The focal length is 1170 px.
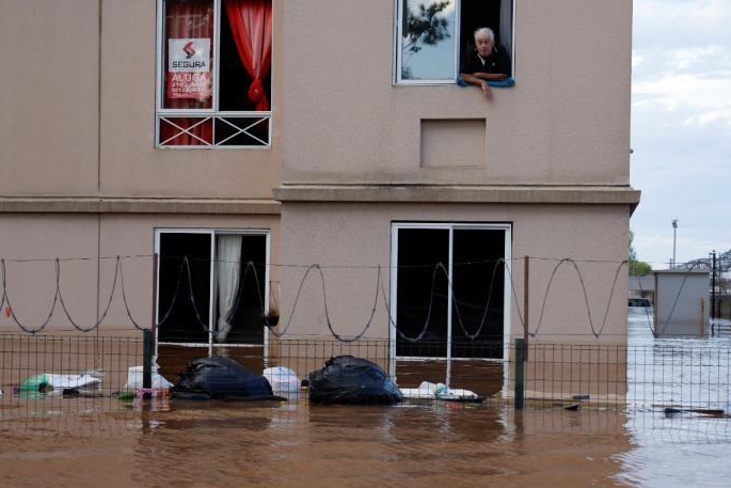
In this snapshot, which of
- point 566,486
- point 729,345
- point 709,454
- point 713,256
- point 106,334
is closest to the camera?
point 566,486

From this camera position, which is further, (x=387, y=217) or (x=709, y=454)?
(x=387, y=217)

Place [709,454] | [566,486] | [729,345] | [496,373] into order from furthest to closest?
[729,345]
[496,373]
[709,454]
[566,486]

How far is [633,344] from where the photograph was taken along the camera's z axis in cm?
2203

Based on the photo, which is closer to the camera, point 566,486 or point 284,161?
point 566,486

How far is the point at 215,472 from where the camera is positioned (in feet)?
27.4

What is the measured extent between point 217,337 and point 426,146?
466cm

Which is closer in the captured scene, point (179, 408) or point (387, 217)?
point (179, 408)

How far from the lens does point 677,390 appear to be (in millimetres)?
14517

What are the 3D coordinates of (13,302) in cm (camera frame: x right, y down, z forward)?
(-575, 96, 1899)

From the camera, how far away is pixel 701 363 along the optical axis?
59.7ft

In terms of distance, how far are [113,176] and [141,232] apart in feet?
3.37

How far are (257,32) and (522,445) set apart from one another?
10.8m

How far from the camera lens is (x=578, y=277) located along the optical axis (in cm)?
1657

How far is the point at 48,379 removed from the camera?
13262 mm

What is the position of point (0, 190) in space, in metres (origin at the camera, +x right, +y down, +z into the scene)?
(-6.02, -0.88, 19.20)

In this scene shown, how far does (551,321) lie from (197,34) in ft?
24.2

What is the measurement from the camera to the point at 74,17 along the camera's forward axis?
62.9ft

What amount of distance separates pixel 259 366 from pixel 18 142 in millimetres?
6276

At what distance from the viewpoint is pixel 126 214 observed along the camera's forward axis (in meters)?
18.9

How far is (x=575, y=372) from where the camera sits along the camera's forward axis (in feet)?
51.2

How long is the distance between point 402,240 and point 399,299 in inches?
33.6

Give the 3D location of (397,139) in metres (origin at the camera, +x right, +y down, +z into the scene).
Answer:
(0.46, -1.51, 16.94)
